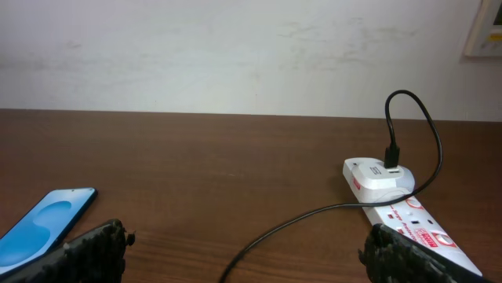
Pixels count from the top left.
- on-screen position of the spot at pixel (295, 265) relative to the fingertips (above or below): Below
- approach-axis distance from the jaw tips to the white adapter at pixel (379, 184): 19 centimetres
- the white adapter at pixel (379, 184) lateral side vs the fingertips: Right
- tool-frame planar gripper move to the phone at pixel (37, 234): Left by 27 centimetres / down by 17 centimetres
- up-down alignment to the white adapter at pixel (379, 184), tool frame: Down by 11 centimetres
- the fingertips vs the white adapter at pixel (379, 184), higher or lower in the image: Lower
